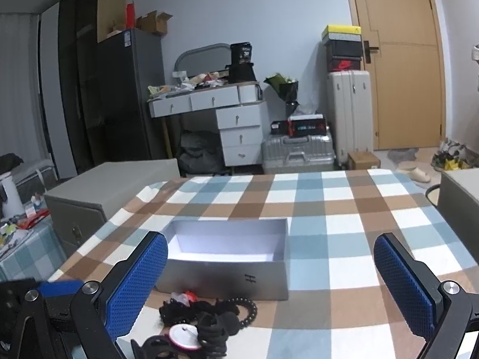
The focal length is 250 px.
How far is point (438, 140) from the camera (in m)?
2.068
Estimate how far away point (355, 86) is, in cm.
158.8
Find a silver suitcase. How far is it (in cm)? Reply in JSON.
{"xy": [284, 154], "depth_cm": 160.0}
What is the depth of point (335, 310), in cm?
23.8
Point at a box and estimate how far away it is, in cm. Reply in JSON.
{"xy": [357, 159], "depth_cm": 152.4}
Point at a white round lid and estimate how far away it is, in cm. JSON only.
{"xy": [184, 335], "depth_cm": 20.1}
